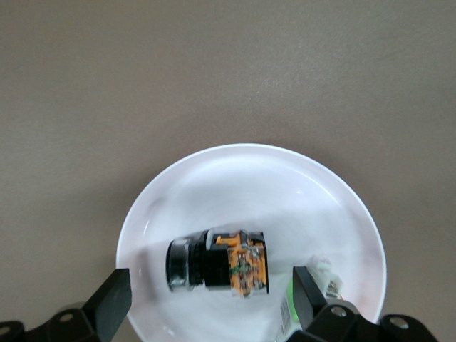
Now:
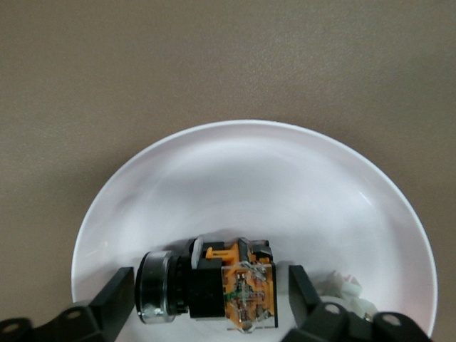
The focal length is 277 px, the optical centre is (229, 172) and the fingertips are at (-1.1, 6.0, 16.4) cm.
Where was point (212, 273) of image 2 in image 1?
[221, 253]
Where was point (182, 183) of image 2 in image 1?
[197, 189]
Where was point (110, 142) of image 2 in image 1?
[143, 158]
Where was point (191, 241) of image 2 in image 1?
[205, 232]
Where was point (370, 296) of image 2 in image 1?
[337, 271]
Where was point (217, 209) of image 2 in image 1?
[224, 208]
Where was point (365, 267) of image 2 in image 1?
[334, 251]
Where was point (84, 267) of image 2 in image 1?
[126, 250]
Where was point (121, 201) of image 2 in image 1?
[153, 203]
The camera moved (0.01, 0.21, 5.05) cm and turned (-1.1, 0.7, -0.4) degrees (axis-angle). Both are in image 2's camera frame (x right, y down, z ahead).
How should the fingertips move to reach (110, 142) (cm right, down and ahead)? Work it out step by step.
Same point in image 1: (143, 158)
Lens distortion: small
Without the rotation = (143, 158) rotated by (1.1, -0.7, 0.4) degrees = (139, 152)
Shift in x = 139 − 110 = 29 px
Pixels from centre = 139 − 229 = -90 px
Depth = (focal length × move right − pixels from centre × move ahead) ÷ shift = (277 × 0.01 − (-90) × 5.05) ÷ 29 = (2.77 − (-454.5)) ÷ 29 = 457.27 ÷ 29 = 15.8 cm
Right of the camera = (x − centre x) × depth ÷ focal length = (110 − 229) × 15.8 ÷ 277 = -6.8 cm
Down from the camera = (y − centre y) × depth ÷ focal length = (142 − 172) × 15.8 ÷ 277 = -1.7 cm
Offset = (right, down, depth) − fingertips = (-6.8, -1.7, 15.8) − (-1.1, 6.0, 16.4) = (-5.7, -7.7, -0.6) cm
Between the fingers? no
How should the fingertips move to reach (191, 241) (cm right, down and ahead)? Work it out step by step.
Same point in image 1: (205, 232)
Lens distortion: small
Without the rotation = (205, 232) rotated by (1.1, -0.7, 0.4) degrees = (201, 226)
Shift in y = 226 − 241 = -15 px
Pixels from centre = 226 − 172 = 54 px
Depth = (focal length × move down − pixels from centre × move ahead) ÷ shift = (277 × 0.21 − 54 × 5.05) ÷ (-15) = (58.17 − 272.7) ÷ (-15) = -214.53 ÷ (-15) = 14.3 cm
Right of the camera = (x − centre x) × depth ÷ focal length = (191 − 229) × 14.3 ÷ 277 = -2.0 cm
Down from the camera = (y − centre y) × depth ÷ focal length = (241 − 172) × 14.3 ÷ 277 = 3.6 cm
Offset = (right, down, depth) − fingertips = (-2.0, 3.6, 14.3) − (-1.1, 6.0, 16.4) = (-0.9, -2.4, -2.1) cm
Between the fingers? no
